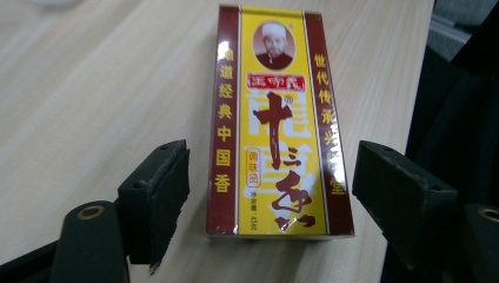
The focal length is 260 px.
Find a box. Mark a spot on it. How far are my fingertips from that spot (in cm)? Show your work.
Where the fingertips would meet: pixel (271, 158), depth ≈ 11.4 cm
Box: pixel (279, 197), depth ≈ 10.2 cm
Forward = object depth − fingertip depth = 10.2 − 11.4 = -1.2 cm
Right of the fingertips ≈ 0.2 cm
Down from the fingertips ≈ 1.5 cm
Straight-line distance = √(forward² + right² + down²) = √((-1.2)² + 0.2² + 1.5²) = 1.9 cm
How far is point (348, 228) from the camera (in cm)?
10.2
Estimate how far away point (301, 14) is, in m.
0.142
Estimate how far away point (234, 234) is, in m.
0.096
